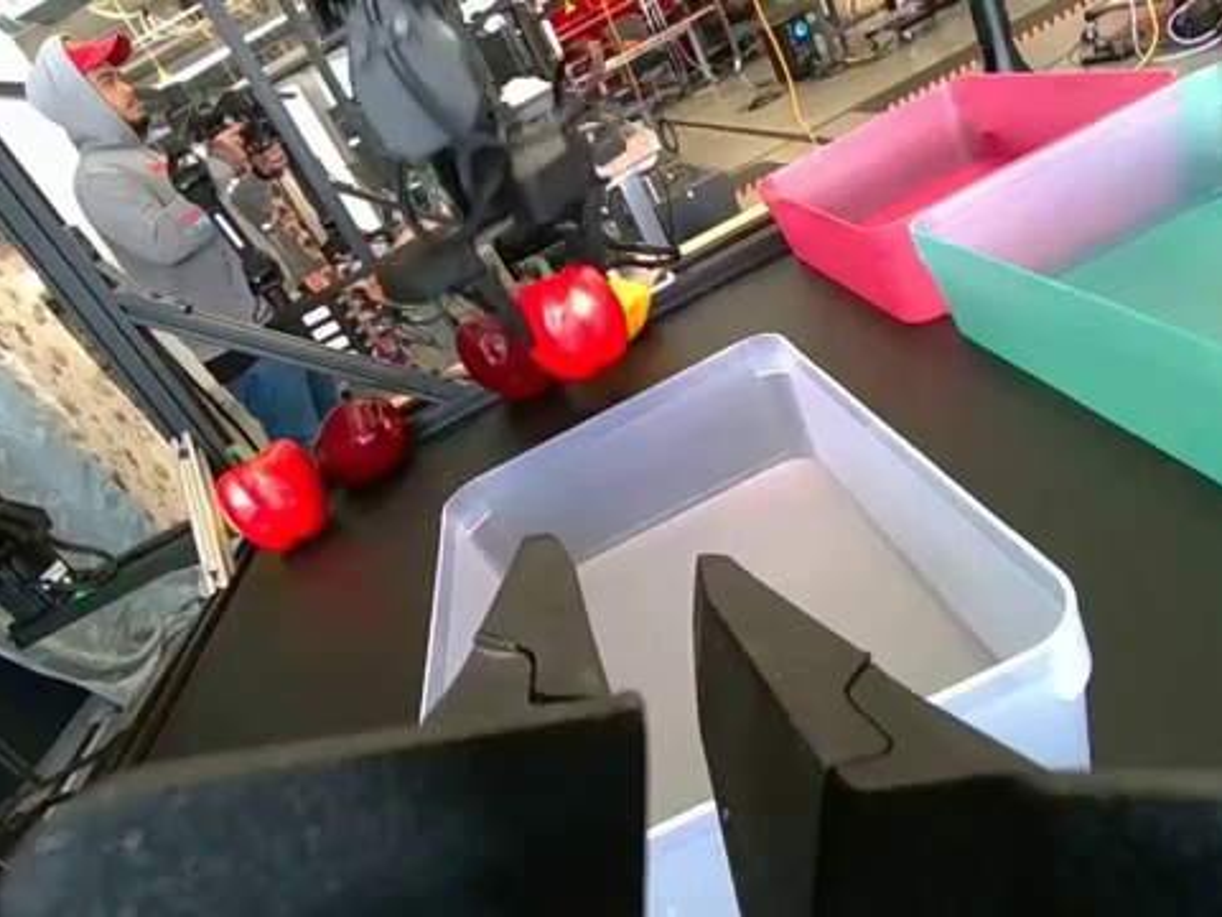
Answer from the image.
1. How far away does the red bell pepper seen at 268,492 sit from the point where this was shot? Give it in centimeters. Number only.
69.5
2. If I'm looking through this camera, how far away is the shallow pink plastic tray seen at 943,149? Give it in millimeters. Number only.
742
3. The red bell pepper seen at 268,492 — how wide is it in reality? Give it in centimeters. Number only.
8.3
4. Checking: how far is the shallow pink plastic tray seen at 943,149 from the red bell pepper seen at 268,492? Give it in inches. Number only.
26.1
